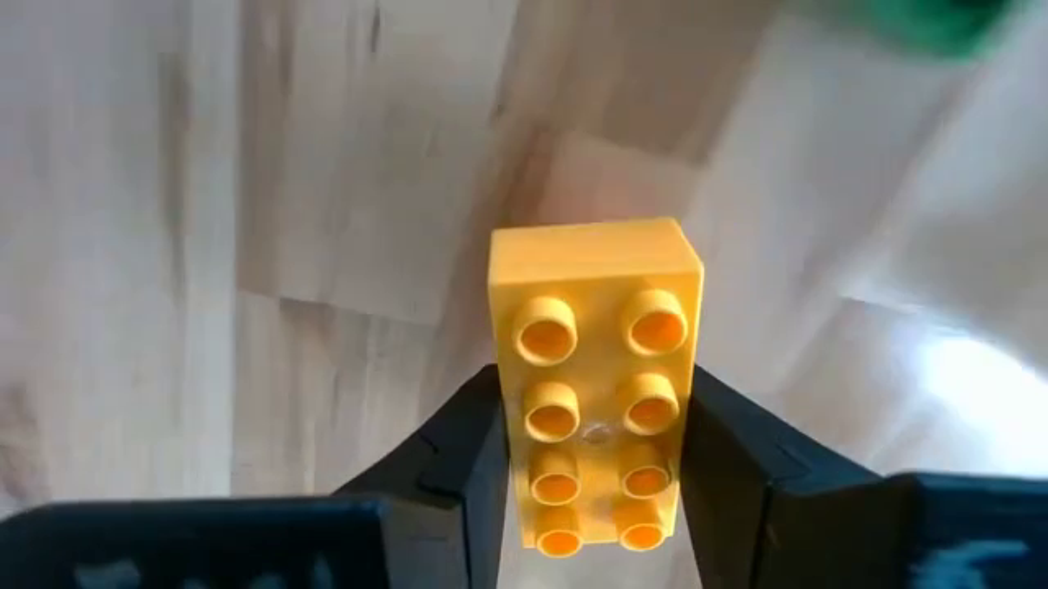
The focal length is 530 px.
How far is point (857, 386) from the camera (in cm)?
14.0
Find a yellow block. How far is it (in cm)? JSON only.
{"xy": [595, 285], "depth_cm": 7.7}
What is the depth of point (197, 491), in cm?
14.2
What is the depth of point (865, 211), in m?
0.11
